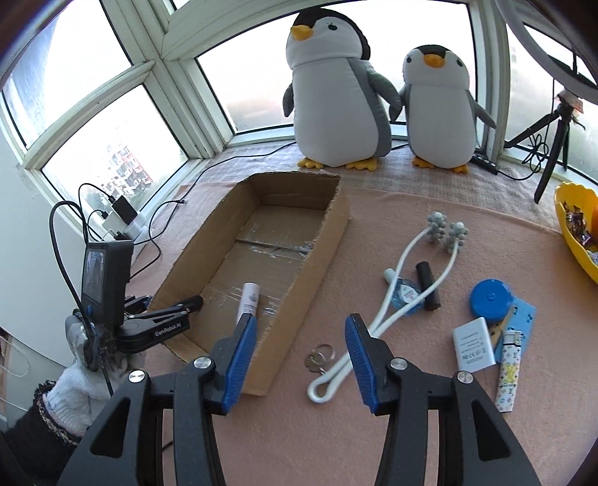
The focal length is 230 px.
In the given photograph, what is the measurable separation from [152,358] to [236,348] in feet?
0.947

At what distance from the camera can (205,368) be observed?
7.0 cm

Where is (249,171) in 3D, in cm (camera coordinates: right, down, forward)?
(-11.4, -19.7, 48.2)

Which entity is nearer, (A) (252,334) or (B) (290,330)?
(A) (252,334)

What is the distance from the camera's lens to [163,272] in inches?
14.54

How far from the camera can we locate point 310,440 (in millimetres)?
168

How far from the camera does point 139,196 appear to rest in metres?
0.496

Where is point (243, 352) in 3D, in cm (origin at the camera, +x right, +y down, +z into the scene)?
(-2.3, 3.8, 8.8)

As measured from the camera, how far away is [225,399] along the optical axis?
61 mm

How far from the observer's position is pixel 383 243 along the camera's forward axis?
270 mm

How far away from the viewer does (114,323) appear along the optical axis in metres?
0.151

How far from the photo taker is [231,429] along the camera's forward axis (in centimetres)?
19.1

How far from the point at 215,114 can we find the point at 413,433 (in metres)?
0.717

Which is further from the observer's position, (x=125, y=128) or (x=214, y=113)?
(x=214, y=113)

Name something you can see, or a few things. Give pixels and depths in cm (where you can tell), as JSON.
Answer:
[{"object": "white massager", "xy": [403, 261]}, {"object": "blue disc", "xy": [490, 297], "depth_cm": 17.2}, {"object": "patterned lighter", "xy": [506, 374]}, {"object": "key ring", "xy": [320, 359]}, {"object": "white charger", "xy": [473, 346], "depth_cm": 15.0}]

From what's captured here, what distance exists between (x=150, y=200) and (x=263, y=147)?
13.44 inches

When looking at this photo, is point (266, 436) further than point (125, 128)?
No

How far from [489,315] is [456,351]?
0.051 m
